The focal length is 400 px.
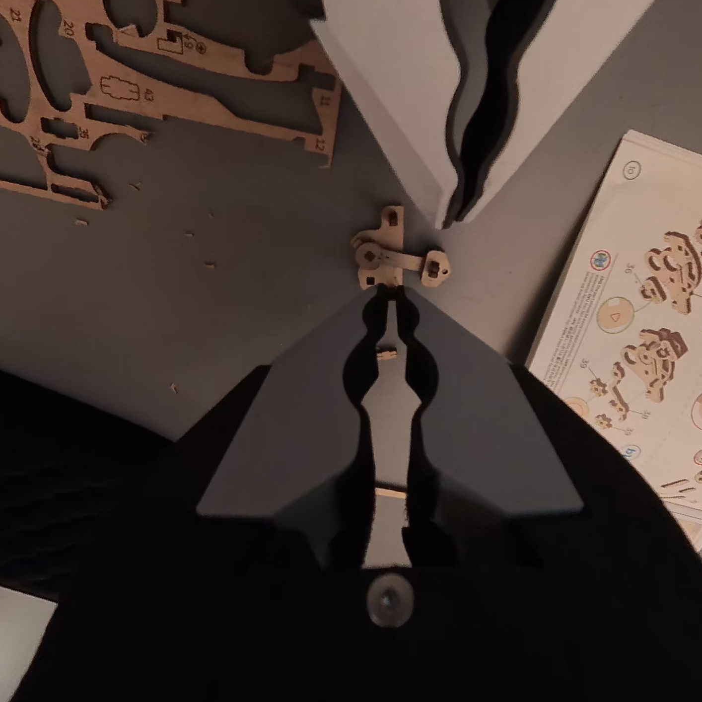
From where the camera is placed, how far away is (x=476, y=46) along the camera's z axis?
4.70 inches

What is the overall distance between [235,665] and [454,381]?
0.06 m

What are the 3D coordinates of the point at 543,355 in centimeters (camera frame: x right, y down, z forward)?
(7.9, 0.1, 15.6)

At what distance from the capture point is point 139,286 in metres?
0.18

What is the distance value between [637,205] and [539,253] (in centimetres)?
3.8

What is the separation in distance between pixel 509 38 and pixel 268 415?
0.282 ft

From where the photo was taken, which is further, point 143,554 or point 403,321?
point 403,321

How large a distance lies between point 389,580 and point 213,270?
0.474 feet

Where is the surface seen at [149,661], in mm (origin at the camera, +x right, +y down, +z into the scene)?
(-22, 35, 51)

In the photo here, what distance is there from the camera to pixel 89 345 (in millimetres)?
194

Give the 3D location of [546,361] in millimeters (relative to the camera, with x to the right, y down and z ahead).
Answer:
(81, 4, 157)

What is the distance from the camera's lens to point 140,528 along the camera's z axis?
0.225 ft

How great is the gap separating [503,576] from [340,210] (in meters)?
0.13

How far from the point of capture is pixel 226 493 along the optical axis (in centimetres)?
7.2

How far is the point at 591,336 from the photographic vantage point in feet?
0.50

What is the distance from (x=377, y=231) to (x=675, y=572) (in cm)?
12.9

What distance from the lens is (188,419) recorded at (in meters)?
0.21

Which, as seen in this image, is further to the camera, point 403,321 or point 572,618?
point 403,321

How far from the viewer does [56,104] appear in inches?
5.77

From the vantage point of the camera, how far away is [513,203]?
142 millimetres
